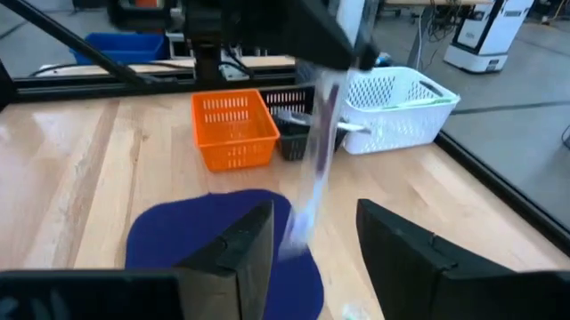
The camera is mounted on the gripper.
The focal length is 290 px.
Say the depth of point column 401, row 50. Measure in cm. Format: JSON
=> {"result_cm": 345.9}
please estimate depth for point column 404, row 124
Measure in cm. Format: JSON
=> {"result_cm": 44.3}
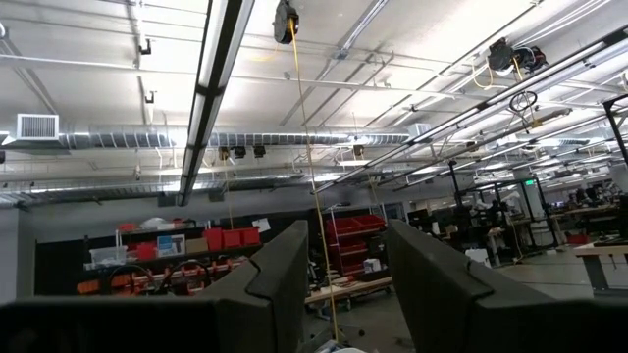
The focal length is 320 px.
Say the depth of point column 67, row 32. Measure in cm. Format: JSON
=> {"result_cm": 241.1}
please estimate depth for point column 588, row 158
Measure in cm. Format: JSON
=> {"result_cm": 533.9}
